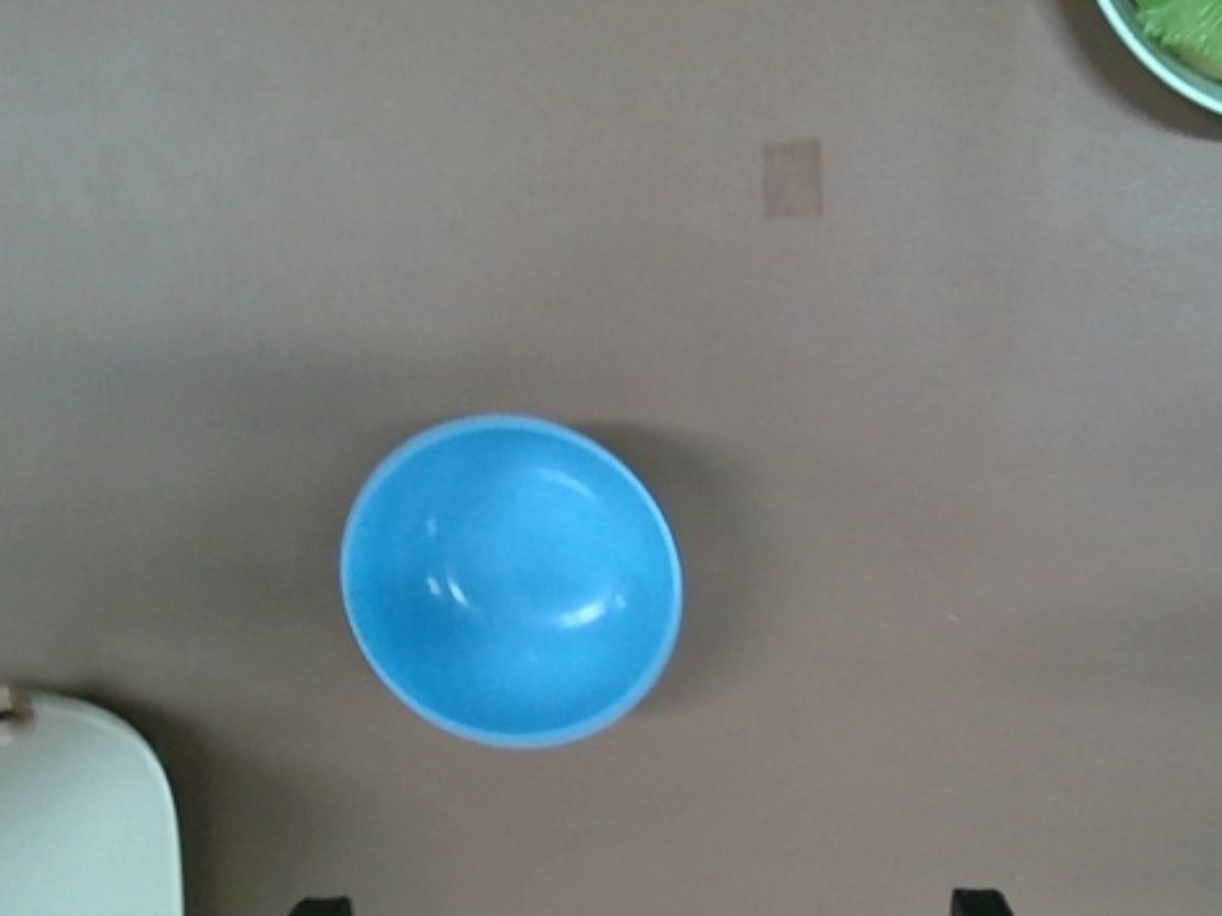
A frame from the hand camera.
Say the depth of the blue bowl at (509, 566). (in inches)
The blue bowl at (509, 566) sits about 17.6 in away.
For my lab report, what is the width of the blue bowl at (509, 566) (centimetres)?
About 13.4 cm.
